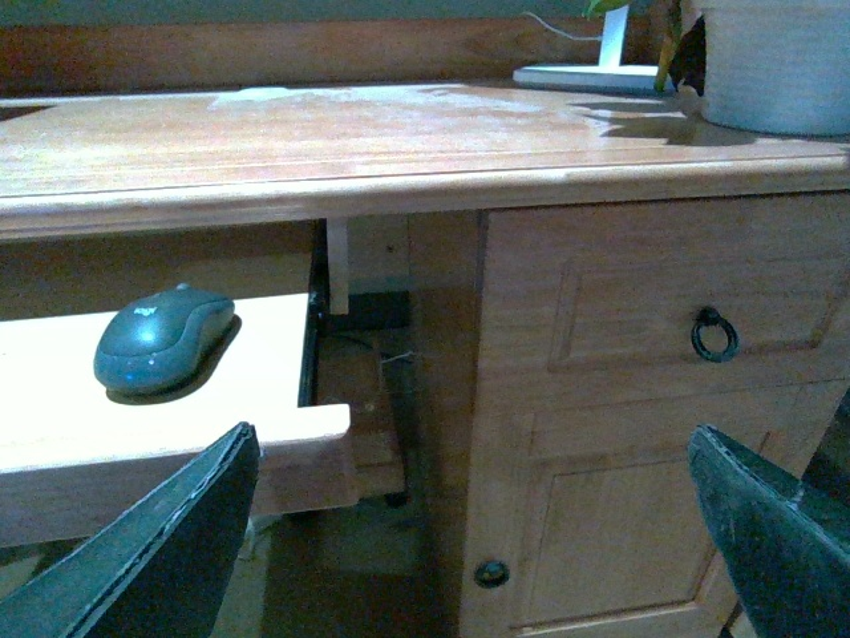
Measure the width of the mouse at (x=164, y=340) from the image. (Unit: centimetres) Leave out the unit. 5.2
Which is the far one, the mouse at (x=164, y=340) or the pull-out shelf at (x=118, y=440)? mouse
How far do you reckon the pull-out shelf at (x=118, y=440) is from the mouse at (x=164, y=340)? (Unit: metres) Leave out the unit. 0.066
